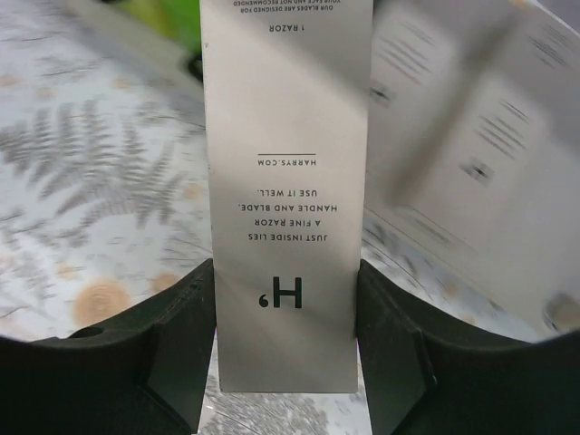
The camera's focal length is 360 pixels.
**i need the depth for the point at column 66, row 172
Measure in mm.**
around 290 mm

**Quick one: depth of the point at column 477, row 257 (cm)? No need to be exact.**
around 26 cm

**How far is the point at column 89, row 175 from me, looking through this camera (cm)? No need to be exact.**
around 29 cm

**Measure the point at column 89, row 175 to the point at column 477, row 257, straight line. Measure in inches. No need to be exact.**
around 12 in

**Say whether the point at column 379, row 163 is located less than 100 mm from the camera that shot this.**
nope

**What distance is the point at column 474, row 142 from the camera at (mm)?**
around 229 mm

